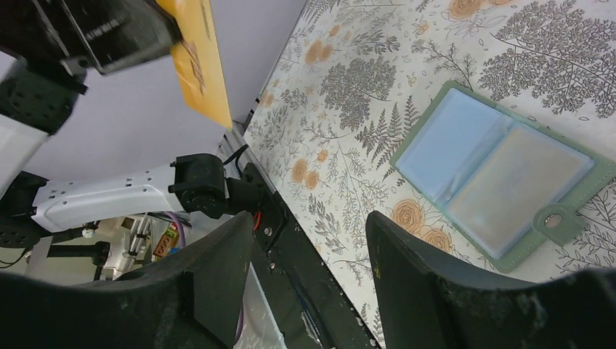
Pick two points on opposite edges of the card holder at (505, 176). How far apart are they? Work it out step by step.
Actual size ≈ 16.6 cm
Opposite edges: (414, 127), (579, 231)
Size in pixels = √((579 - 414)² + (231 - 127)²) = 195 px
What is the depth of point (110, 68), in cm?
21.8
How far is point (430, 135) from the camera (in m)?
0.31
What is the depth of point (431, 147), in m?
0.30
